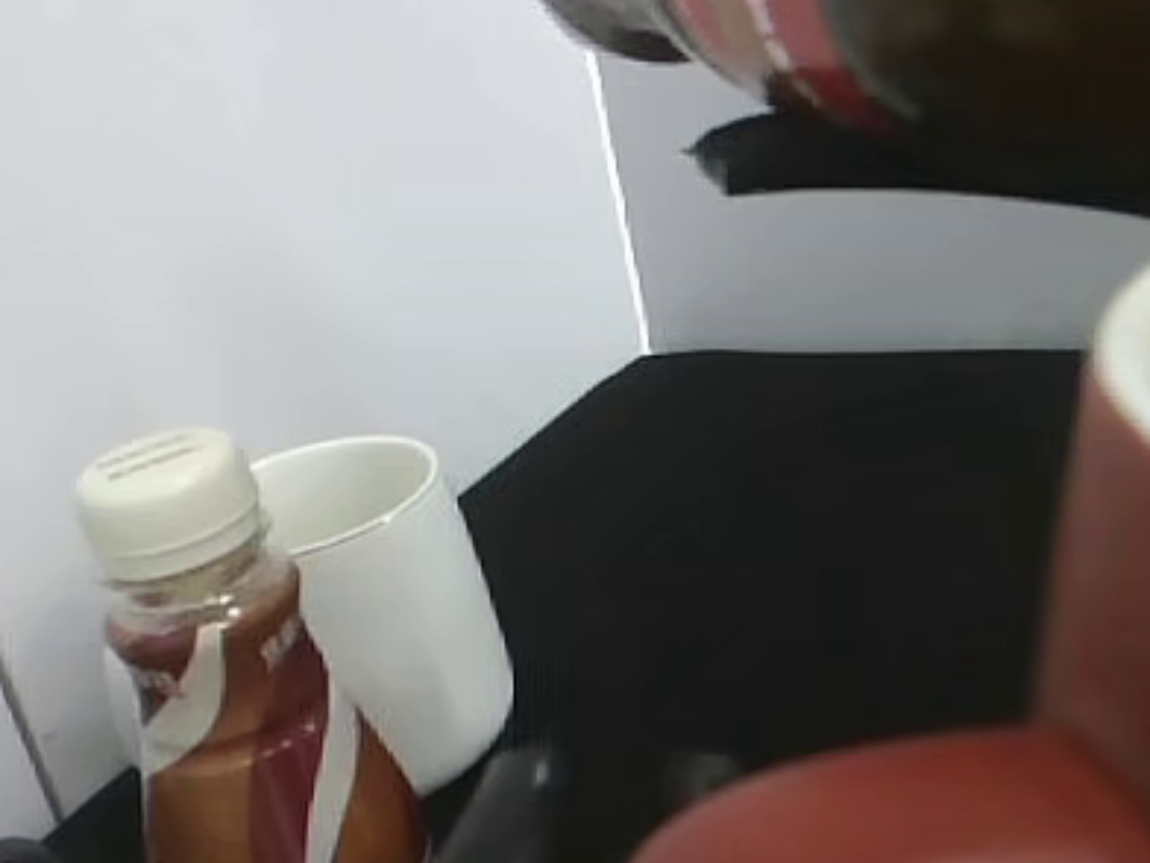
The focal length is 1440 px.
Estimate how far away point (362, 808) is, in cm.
28.1
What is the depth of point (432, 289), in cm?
59.0
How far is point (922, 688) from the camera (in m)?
0.414
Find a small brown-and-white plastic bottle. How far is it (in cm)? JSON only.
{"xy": [242, 788], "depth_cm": 26.8}
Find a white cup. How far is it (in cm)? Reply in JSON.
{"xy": [388, 591], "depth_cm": 40.0}
